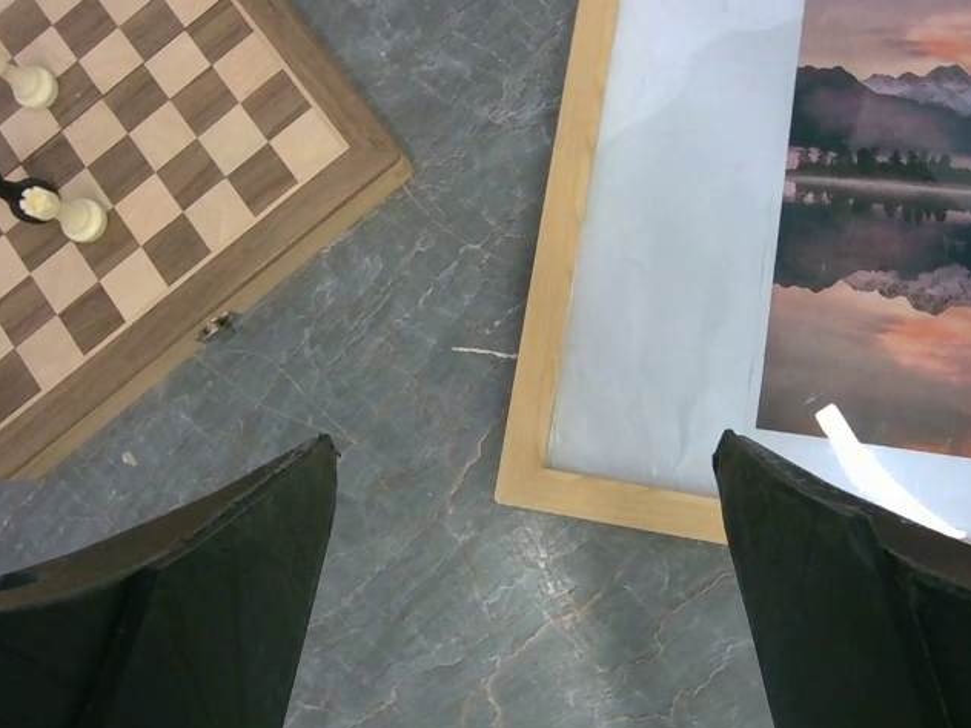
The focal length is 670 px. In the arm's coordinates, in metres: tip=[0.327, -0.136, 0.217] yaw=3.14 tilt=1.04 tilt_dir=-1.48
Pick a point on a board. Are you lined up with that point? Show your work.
Board: at (206, 129)
Going straight down, the gripper lands at: (590, 464)
Error right in the image ≈ -0.207 m
Error up in the image ≈ 0.185 m
Image right, in the arm's axes = (cos(yaw), sin(yaw)) = (cos(3.14), sin(3.14)) = (-1.000, 0.002)
Image up, in the arm's axes = (-sin(yaw), cos(yaw)) = (-0.002, -1.000)
Move = error right × image right + error up × image up = -0.207 × (-1.000, 0.002) + 0.185 × (-0.002, -1.000) = (0.207, -0.185) m
New position = tip + move = (0.327, -0.136) + (0.207, -0.185) = (0.534, -0.321) m
Distance to move = √(0.207² + (-0.185)²) = 0.278 m
Lined up (within 0.02 m)? 0.278 ≥ 0.02, so no
